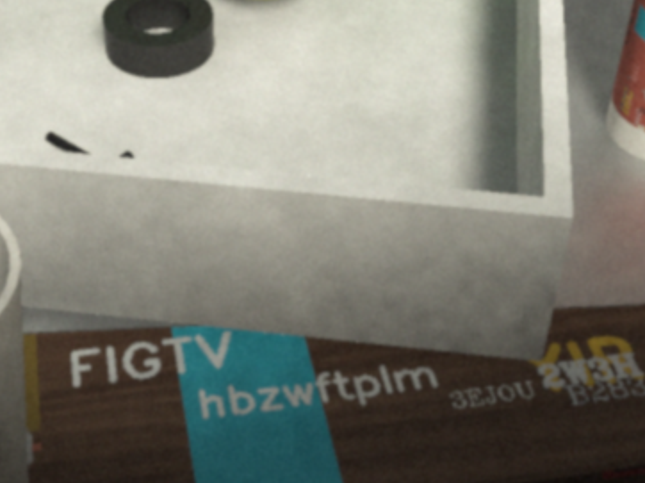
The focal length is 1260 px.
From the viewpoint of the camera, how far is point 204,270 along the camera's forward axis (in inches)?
18.75

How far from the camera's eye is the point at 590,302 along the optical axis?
1.685ft

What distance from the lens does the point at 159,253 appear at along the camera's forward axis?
47.3 centimetres

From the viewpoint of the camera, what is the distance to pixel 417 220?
447 millimetres

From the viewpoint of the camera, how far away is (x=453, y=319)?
0.480 m
